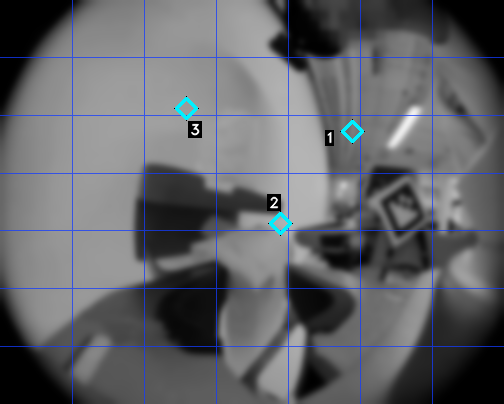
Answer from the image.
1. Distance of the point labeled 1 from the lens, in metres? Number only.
1.495
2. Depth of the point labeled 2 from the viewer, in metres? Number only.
0.423
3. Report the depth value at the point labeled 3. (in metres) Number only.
0.123
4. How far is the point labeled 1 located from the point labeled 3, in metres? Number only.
2.506
